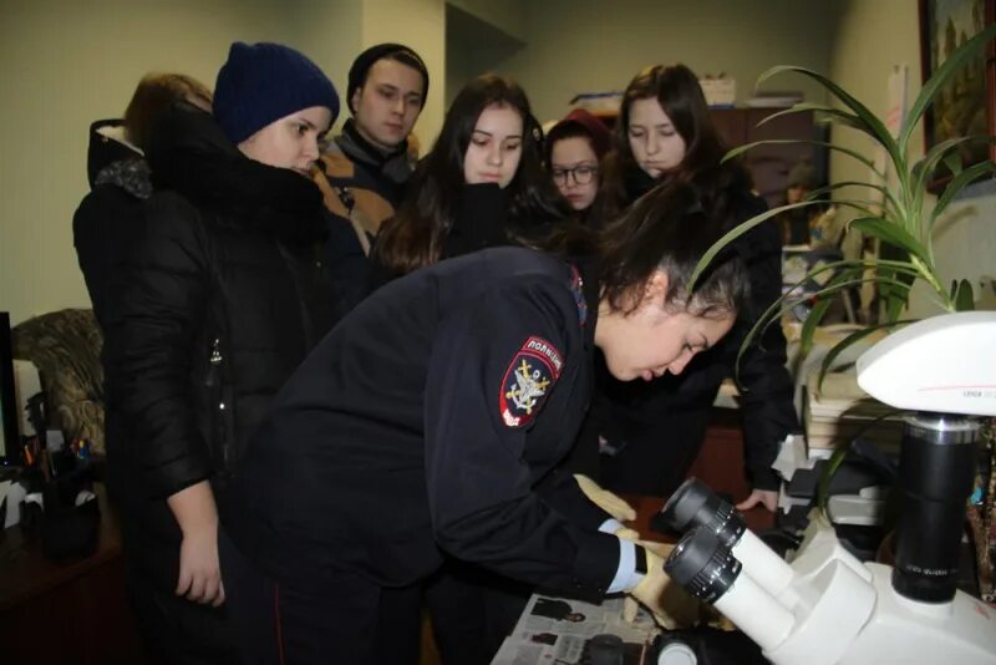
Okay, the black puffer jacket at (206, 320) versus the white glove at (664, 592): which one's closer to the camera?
white glove
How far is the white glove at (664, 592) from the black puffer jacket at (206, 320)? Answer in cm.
86.4
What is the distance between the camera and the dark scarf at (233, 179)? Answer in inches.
67.8
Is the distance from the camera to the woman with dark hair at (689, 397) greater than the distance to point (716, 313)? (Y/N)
Y
